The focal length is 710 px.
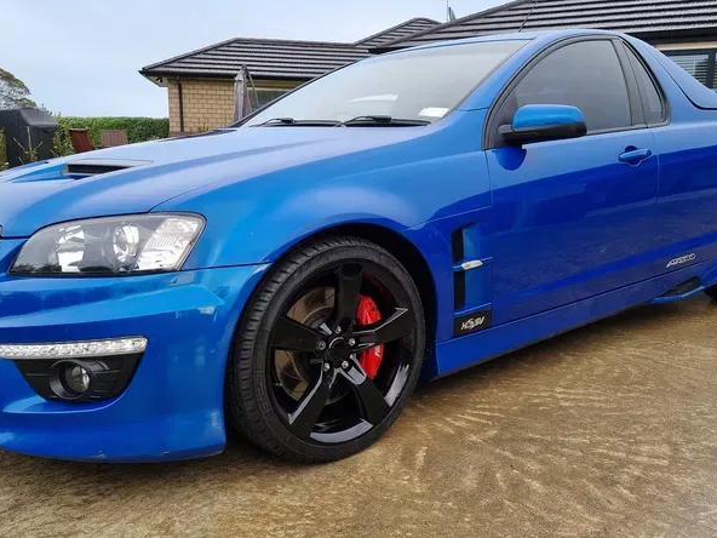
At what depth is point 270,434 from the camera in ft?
6.70

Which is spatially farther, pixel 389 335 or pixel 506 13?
pixel 506 13

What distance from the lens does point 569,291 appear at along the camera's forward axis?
2865 millimetres

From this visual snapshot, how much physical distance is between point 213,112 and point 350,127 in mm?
14367

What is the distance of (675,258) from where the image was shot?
133 inches

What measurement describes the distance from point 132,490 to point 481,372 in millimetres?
1521

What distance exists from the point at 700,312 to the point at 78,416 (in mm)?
3415

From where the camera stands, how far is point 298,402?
2.14 metres

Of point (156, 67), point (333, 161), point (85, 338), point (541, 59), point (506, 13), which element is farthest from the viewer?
point (156, 67)

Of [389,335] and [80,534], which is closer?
[80,534]

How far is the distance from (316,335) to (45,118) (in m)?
9.65

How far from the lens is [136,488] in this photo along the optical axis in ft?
6.90

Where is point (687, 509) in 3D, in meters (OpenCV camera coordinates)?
(0.89, 0.65, 1.91)

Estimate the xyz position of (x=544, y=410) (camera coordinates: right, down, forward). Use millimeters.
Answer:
(684, 519, 2601)

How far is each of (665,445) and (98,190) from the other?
6.30ft

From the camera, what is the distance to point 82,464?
2.26m

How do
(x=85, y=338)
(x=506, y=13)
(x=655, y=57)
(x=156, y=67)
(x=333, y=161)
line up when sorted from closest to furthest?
(x=85, y=338)
(x=333, y=161)
(x=655, y=57)
(x=506, y=13)
(x=156, y=67)

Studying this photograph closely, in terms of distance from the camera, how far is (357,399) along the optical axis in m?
2.25

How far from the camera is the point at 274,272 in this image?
6.60ft

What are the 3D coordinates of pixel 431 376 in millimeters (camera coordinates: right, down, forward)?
(259, 379, 2514)

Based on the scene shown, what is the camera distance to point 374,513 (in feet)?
6.34

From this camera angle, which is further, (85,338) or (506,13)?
(506,13)

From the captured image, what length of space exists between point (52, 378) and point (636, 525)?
156cm
